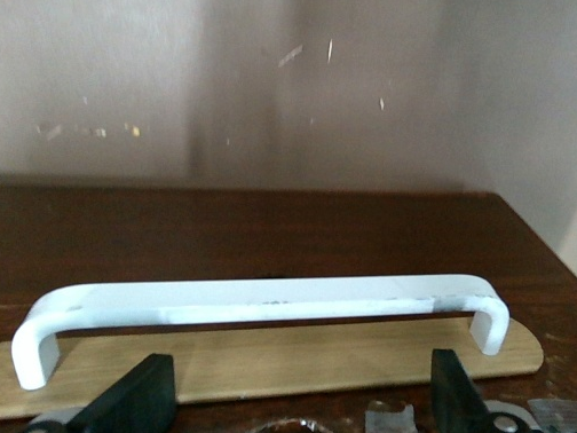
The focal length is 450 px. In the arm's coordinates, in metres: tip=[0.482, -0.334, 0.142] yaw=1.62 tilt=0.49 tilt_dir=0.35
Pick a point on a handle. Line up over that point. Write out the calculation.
Handle: at (220, 301)
Going straight down, the gripper lands at: (301, 360)
Offset right in the image ≈ -0.025 m
Offset up in the image ≈ 0.032 m
Image right, in the arm's axes = (cos(yaw), sin(yaw)) = (cos(1.62), sin(1.62)) = (-0.049, 0.999)
Image up, in the arm's axes = (-sin(yaw), cos(yaw)) = (-0.999, -0.049)
Move = offset right × image right + offset up × image up = -0.025 × (-0.049, 0.999) + 0.032 × (-0.999, -0.049) = (-0.031, -0.027) m
Goal = tip + move = (0.482, -0.334) + (-0.031, -0.027) = (0.451, -0.361) m
Distance to move = √((-0.031)² + (-0.027)²) = 0.041 m
Lined up before moving (within 0.02 m)? 0.041 ≥ 0.02, so no
